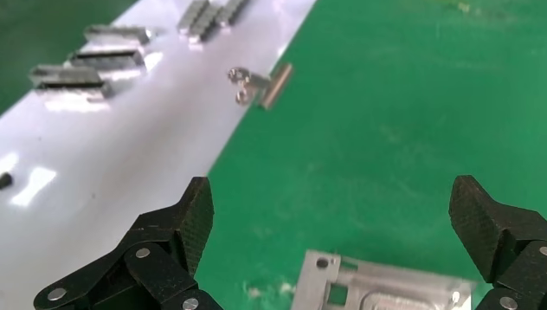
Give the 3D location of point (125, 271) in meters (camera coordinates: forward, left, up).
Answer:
(0.109, 0.041, -0.033)

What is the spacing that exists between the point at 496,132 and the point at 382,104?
0.344ft

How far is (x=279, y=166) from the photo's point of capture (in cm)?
32.7

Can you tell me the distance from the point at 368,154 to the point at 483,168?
0.095 metres

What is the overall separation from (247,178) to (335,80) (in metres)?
0.151

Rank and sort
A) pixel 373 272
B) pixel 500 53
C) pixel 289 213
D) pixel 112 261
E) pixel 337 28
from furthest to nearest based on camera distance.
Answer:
pixel 337 28, pixel 500 53, pixel 289 213, pixel 373 272, pixel 112 261

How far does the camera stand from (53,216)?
47.1 centimetres

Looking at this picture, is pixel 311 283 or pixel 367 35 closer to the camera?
pixel 311 283

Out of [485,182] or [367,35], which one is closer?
[485,182]

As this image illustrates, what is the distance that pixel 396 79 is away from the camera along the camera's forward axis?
1.261 ft

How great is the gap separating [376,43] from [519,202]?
23.8 centimetres

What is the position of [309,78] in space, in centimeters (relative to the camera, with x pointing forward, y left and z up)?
(40.4, -3.9, 8.2)

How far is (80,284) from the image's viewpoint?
0.100 metres

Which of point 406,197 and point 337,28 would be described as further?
point 337,28

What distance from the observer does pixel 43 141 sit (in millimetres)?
569

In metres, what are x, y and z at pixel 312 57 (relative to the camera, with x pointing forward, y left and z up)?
(0.427, -0.046, 0.110)

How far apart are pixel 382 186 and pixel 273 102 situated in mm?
145

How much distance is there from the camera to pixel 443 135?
325 millimetres

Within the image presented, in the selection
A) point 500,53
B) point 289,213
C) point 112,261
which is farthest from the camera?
point 500,53

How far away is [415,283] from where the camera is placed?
0.778 feet

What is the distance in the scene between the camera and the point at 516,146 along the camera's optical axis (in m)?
0.306

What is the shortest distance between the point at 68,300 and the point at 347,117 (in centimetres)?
29.8

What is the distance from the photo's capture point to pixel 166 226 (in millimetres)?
124
